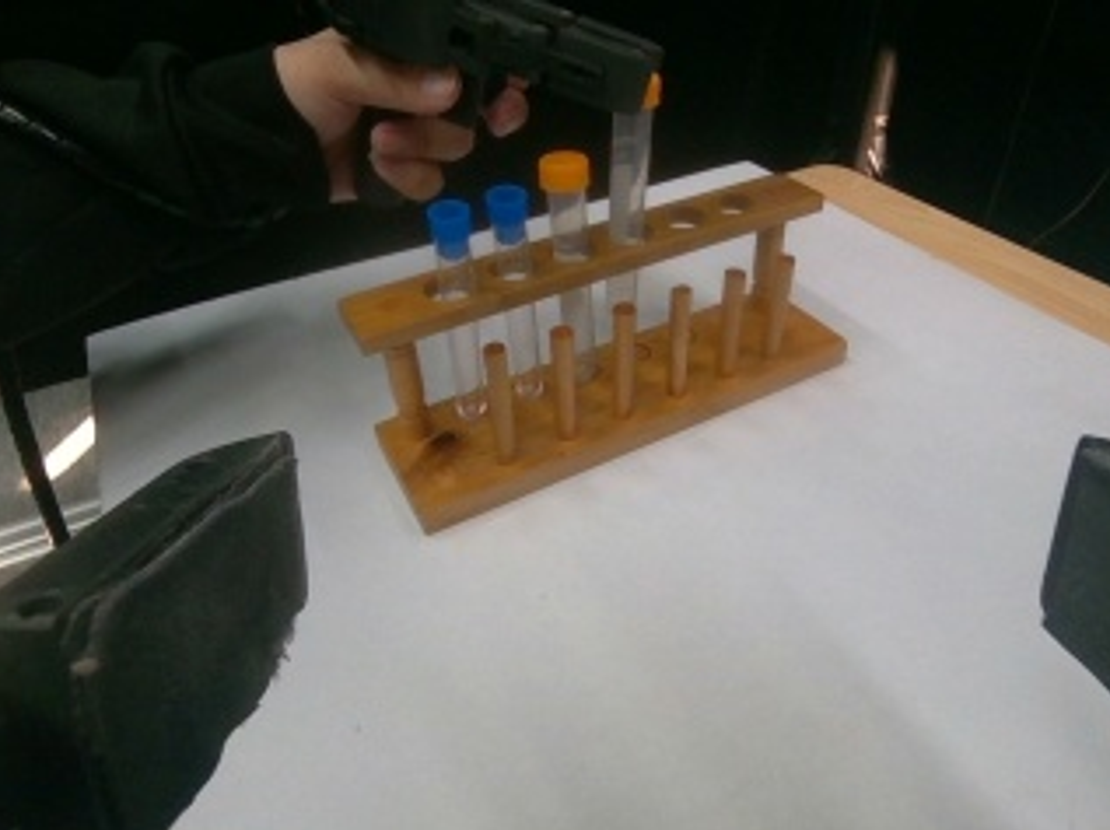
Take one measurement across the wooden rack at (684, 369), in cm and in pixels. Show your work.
True span ≈ 19.7 cm
Edge pixels: (395, 412), (789, 288)
Span in pixels = √((789 - 395)² + (412 - 288)²) = 413 px
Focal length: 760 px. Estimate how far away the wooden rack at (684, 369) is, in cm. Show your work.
Distance from the camera = focal length · true span / span in pixels = 760 · 19.7 / 413 = 36.3 cm
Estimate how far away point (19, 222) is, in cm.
32.1
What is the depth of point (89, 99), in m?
0.324
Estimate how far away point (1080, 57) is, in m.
1.227
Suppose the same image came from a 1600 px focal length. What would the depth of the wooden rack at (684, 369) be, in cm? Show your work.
Distance from the camera = focal length · true span / span in pixels = 1600 · 19.7 / 413 = 76.3 cm
